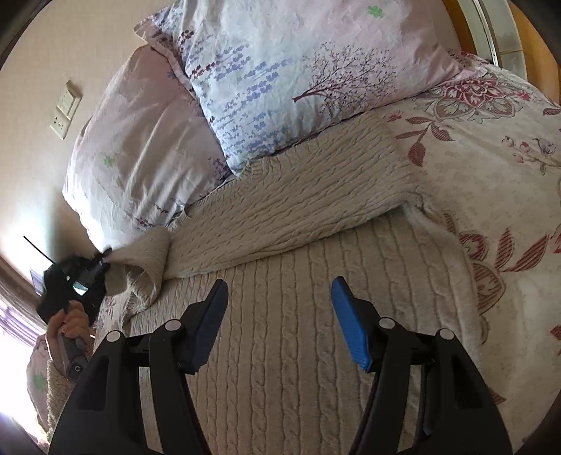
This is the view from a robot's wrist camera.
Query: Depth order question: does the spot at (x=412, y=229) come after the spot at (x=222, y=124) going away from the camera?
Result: no
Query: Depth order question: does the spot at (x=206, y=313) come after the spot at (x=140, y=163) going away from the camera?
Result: no
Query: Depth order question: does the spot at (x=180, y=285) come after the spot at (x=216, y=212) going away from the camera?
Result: no
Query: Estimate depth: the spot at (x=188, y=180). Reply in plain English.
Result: Close to 35cm.
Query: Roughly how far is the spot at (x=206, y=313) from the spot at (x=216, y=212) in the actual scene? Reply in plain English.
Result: It's about 25cm.
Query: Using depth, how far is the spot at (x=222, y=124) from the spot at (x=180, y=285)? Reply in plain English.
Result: Somewhere around 24cm.
